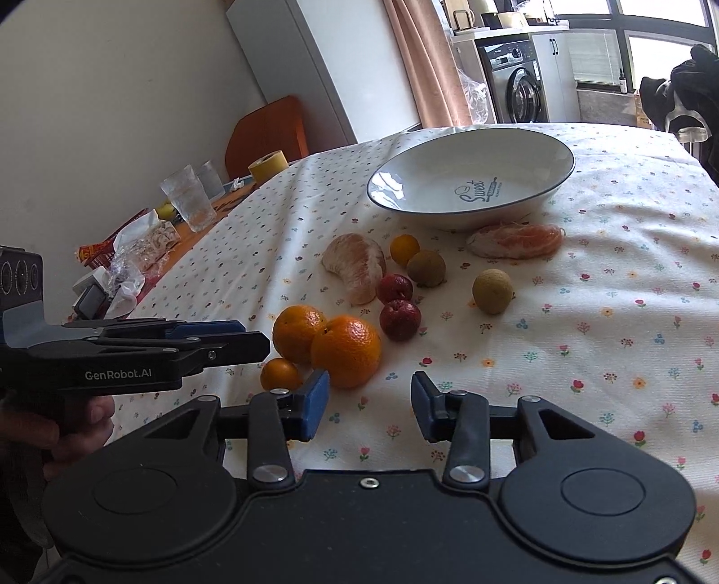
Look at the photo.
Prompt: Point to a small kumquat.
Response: (405,249)

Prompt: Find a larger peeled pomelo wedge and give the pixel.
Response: (357,265)

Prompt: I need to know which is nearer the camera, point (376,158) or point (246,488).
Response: point (246,488)

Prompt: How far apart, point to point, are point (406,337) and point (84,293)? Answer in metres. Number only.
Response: 0.652

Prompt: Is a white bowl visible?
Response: Yep

